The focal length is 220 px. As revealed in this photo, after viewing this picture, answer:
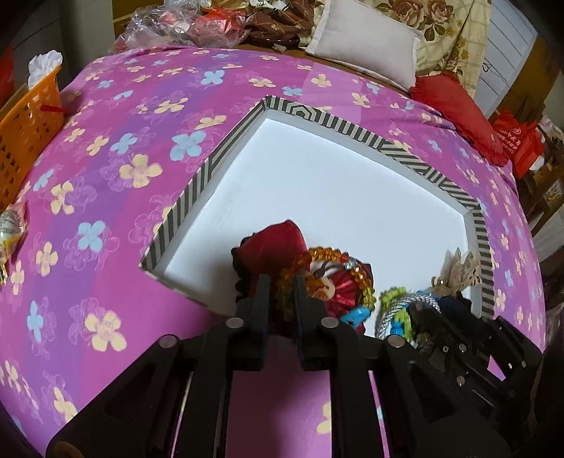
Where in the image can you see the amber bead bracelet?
(327,254)

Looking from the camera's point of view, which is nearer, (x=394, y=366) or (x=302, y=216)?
(x=394, y=366)

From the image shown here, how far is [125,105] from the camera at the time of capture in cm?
24.0

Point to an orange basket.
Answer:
(24, 130)

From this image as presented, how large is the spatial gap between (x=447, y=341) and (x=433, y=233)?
150 mm

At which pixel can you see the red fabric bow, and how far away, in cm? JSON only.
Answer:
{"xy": [278, 236], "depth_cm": 14.7}

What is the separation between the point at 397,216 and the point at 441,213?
0.09m

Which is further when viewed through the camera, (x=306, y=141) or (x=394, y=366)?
(x=306, y=141)

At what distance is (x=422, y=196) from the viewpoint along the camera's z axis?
23.6 cm

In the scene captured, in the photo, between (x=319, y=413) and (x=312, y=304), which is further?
(x=319, y=413)

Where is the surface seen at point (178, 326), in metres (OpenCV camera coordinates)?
(-0.073, 0.070, 0.136)

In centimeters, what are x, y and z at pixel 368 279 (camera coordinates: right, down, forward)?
(6.7, 3.7, 15.1)

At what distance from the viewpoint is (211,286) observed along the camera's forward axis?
0.15 m

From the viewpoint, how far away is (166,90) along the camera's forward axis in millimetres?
267

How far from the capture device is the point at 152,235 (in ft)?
0.54

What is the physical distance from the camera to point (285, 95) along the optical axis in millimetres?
296

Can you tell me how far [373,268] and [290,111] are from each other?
0.643ft

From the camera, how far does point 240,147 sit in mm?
212

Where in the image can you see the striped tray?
(415, 156)

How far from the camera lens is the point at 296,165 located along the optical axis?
219 mm

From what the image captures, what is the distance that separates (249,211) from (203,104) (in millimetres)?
195
